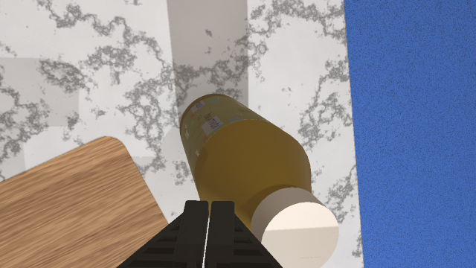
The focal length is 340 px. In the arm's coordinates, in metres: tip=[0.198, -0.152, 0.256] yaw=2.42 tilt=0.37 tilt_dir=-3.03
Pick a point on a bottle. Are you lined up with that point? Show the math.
Bottle: pixel (258, 179)
Going straight down, the gripper lands at: (177, 116)
Offset right in the picture: about 0.023 m
Offset up in the picture: about 0.003 m
Picture right, in the arm's axes = (cos(yaw), sin(yaw)) = (cos(2.42), sin(2.42)) = (-0.751, 0.661)
Picture up, in the arm's axes = (-sin(yaw), cos(yaw)) = (-0.661, -0.751)
Move = offset right * picture right + offset up * picture up = 0.023 * (-0.751, 0.661) + 0.003 * (-0.661, -0.751) = (-0.019, 0.013) m
New position = tip + move = (0.198, -0.152) + (-0.019, 0.013) = (0.179, -0.139) m
Length of the move = sqrt((-0.019)^2 + 0.013^2) = 0.023 m
Lined up (within 0.02 m)? 0.023 >= 0.02, so no
